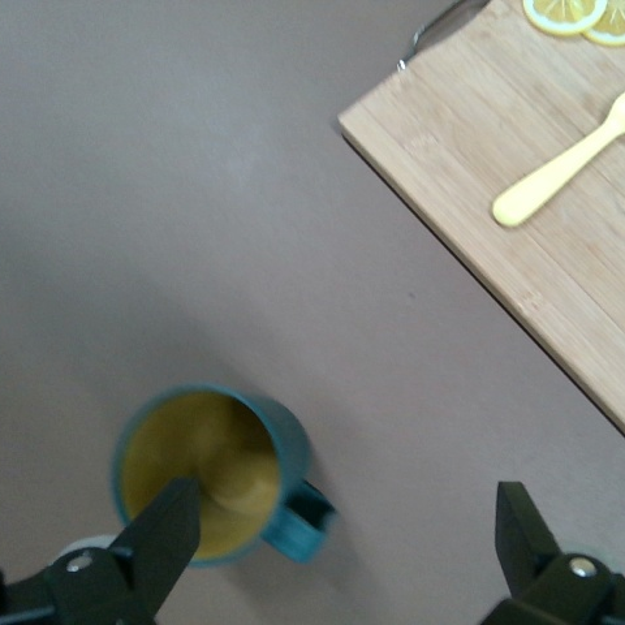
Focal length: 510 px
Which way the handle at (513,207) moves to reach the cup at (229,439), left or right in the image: left.
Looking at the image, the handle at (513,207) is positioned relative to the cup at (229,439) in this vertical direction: up.
